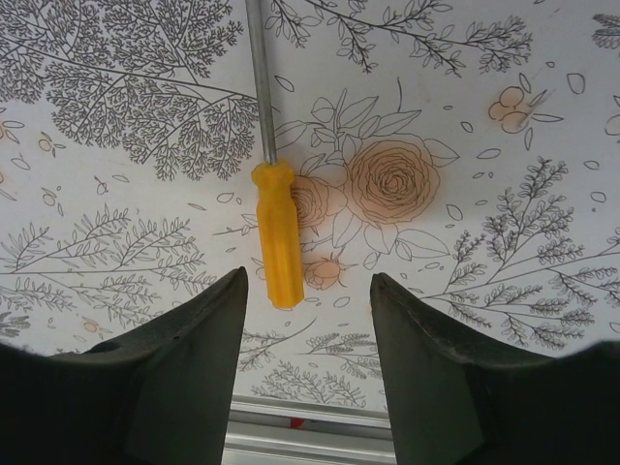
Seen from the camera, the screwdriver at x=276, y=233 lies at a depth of 16.3 centimetres.
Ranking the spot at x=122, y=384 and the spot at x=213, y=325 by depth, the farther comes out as the spot at x=213, y=325.
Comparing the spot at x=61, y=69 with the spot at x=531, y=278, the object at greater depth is the spot at x=531, y=278.
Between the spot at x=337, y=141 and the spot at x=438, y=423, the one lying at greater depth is the spot at x=337, y=141.
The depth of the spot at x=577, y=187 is 15.3 centimetres.
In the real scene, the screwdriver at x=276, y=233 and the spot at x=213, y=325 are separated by 6.7 centimetres, point to point.
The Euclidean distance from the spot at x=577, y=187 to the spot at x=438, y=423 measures 13.1 centimetres.
